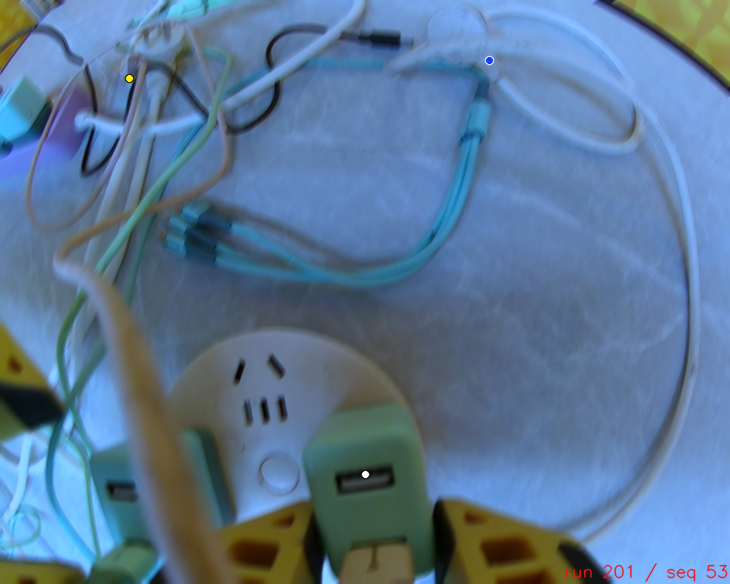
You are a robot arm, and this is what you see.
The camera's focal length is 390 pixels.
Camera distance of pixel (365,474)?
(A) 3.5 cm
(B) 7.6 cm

B

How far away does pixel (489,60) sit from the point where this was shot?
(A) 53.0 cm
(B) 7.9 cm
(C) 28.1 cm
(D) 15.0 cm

D

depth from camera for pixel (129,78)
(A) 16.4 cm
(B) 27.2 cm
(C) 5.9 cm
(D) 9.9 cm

A

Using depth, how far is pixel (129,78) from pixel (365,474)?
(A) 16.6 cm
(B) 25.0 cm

B

